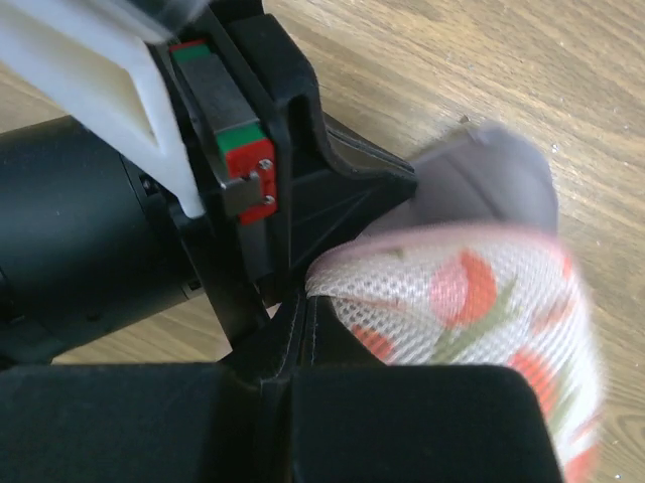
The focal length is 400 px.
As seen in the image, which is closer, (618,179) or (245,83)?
(245,83)

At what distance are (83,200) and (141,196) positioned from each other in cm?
1.2

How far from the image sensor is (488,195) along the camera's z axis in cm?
17.7

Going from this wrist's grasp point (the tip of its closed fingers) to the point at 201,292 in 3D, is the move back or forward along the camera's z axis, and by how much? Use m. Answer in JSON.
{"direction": "back", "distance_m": 0.039}

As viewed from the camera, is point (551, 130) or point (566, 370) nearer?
point (566, 370)

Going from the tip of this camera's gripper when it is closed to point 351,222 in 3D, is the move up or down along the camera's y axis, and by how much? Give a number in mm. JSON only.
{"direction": "up", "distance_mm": 28}

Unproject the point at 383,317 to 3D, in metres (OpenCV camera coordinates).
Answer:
(0.018, 0.023, 0.125)

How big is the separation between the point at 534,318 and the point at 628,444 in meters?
0.162

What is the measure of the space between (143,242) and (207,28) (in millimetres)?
47

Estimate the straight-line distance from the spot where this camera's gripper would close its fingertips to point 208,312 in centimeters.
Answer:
9.7

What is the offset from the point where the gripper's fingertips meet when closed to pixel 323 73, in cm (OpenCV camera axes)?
(0.5, -10.0, 3.7)

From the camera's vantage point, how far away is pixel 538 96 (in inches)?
7.19

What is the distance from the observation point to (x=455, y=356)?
12.8 centimetres

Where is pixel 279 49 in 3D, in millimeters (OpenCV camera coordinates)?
(-9, -37, 74)

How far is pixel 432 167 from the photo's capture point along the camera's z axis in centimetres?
18.6

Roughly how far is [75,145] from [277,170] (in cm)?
4.9

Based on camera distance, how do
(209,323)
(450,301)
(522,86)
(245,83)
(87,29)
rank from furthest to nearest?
(209,323), (522,86), (450,301), (245,83), (87,29)

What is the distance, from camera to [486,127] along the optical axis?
18.8 centimetres

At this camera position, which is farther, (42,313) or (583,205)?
(583,205)

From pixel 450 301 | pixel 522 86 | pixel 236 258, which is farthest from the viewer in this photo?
pixel 522 86

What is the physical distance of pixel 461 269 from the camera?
13.5 centimetres

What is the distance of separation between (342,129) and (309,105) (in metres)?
0.069

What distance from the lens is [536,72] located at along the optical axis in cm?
18.0

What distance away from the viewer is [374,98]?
188 millimetres

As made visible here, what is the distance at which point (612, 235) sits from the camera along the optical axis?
0.647ft

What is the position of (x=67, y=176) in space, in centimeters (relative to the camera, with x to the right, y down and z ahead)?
(-5.5, -1.4, 8.3)

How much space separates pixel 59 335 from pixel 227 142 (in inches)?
2.65
